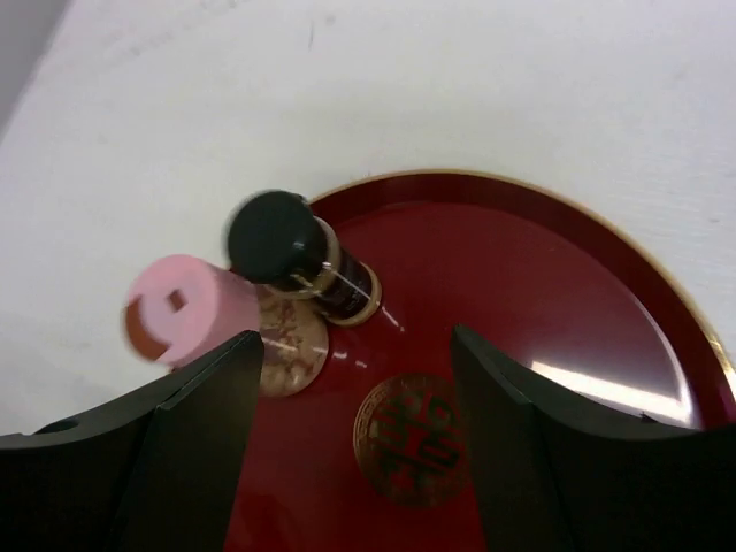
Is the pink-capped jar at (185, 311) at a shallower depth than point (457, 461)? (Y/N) Y
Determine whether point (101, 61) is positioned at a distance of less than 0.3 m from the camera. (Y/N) N
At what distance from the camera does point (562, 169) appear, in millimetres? That's 272 mm.
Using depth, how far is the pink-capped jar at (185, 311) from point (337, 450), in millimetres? I'd say 126 mm.
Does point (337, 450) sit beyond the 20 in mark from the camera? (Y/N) N
